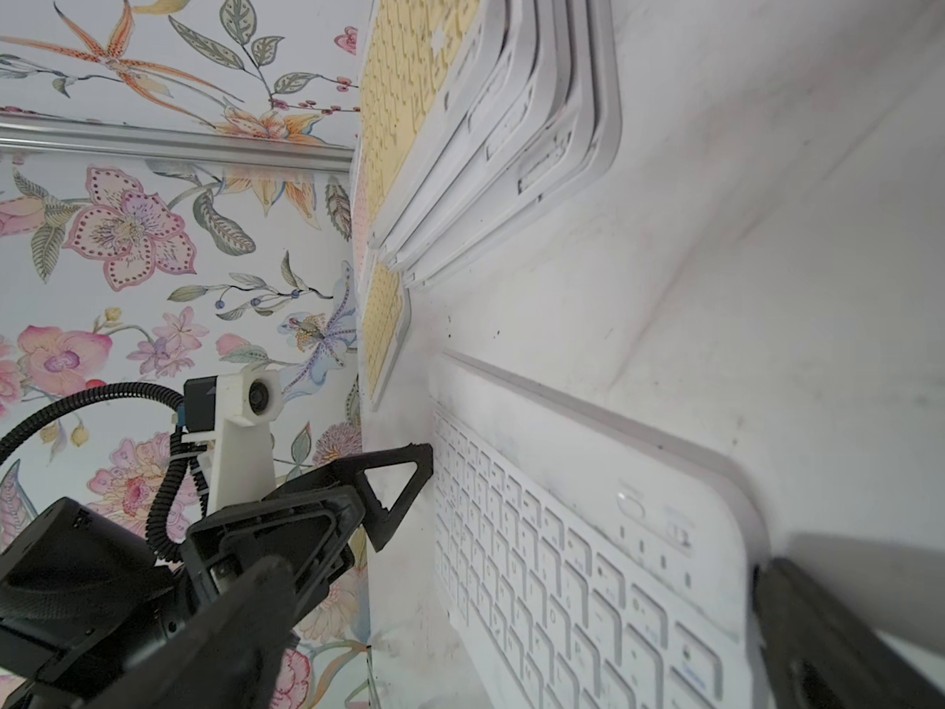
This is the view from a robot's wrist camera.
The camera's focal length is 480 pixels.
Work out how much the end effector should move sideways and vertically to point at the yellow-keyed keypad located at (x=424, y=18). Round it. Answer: 0.04 m left, 0.10 m up
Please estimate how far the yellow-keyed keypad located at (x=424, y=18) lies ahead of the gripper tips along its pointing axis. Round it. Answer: 0.15 m
